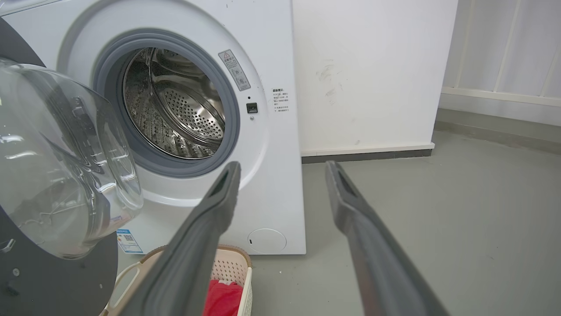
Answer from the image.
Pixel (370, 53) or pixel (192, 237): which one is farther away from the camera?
Pixel (370, 53)
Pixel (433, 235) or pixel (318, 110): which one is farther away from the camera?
Pixel (318, 110)
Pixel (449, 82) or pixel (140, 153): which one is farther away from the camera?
Pixel (449, 82)
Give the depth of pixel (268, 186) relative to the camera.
About 0.549 metres
